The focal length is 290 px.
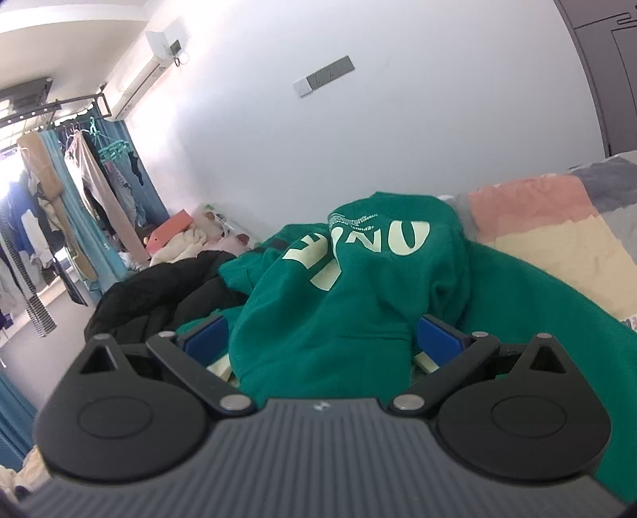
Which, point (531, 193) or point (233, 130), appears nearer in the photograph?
point (531, 193)

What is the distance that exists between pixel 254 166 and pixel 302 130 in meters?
0.41

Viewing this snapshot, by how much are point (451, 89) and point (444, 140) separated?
27.8cm

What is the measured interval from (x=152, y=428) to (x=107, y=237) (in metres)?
1.99

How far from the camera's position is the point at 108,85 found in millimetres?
1618

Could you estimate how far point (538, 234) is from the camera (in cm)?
37.4

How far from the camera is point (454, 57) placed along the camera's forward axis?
1157mm

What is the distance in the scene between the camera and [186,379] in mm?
63

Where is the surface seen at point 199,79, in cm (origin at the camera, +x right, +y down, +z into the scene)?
(-81.5, -110.2, 160.2)

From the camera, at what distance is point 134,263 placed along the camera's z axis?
1553 millimetres

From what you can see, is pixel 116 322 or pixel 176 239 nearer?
pixel 116 322

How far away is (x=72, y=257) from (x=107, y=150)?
71.2 cm

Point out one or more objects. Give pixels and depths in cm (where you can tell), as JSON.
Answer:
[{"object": "large green sweatshirt", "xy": [358, 302]}, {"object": "patchwork bedspread", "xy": [557, 238], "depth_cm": 34.3}, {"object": "black jacket", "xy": [159, 295], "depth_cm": 74.3}]

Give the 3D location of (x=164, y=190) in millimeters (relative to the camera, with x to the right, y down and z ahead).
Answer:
(-1304, -459, 2149)

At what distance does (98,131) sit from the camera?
4.887ft

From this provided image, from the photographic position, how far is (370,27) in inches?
47.64

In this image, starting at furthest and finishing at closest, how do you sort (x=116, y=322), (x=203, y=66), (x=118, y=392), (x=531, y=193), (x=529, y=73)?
(x=203, y=66), (x=529, y=73), (x=116, y=322), (x=531, y=193), (x=118, y=392)

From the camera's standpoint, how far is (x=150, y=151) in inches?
78.66
